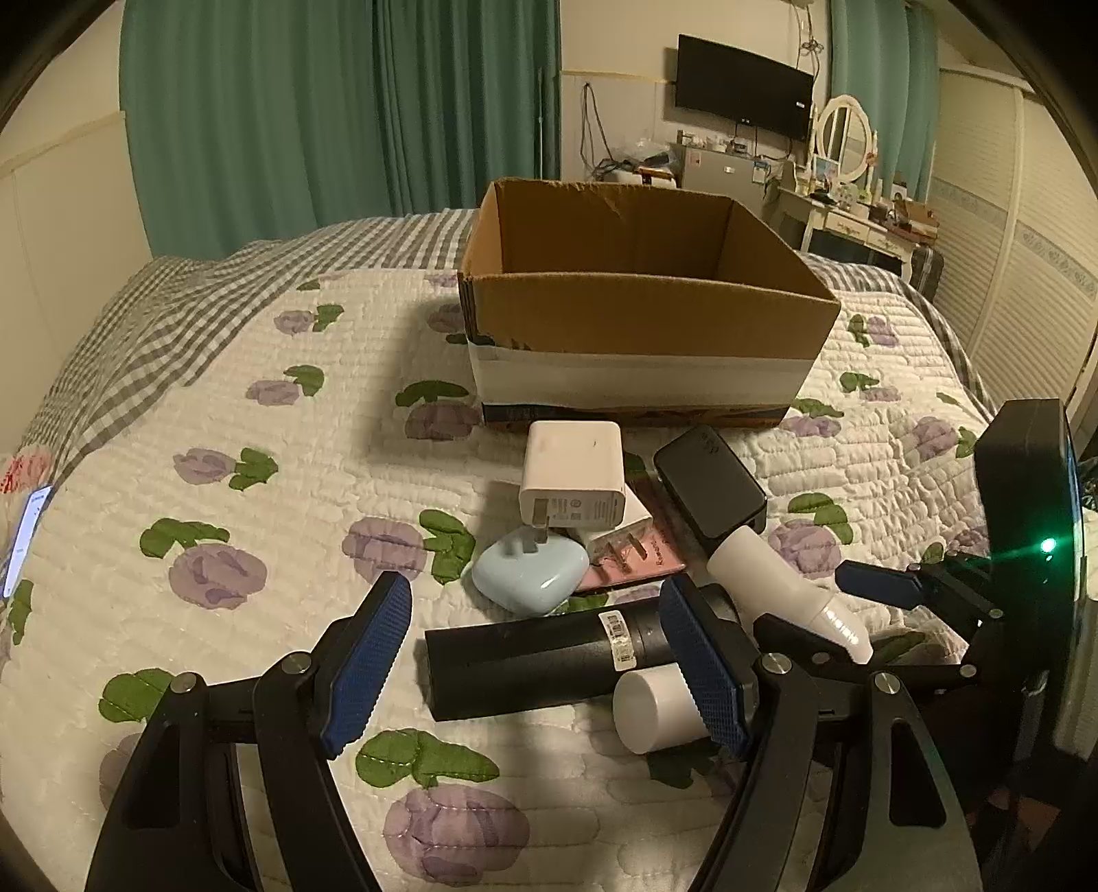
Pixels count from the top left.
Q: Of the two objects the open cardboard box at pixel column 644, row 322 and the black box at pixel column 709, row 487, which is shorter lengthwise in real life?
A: The black box
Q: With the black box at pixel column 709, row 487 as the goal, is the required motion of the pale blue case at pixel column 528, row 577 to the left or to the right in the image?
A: Right
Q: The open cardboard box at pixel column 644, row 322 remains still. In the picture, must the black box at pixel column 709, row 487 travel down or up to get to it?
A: Up
